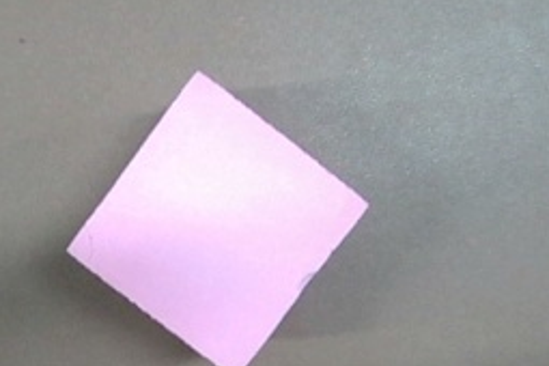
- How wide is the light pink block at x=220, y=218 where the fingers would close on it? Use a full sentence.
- In reality, the light pink block at x=220, y=218 is 0.059m wide.
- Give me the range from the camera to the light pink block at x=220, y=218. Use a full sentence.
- The light pink block at x=220, y=218 sits 0.230m from the camera.
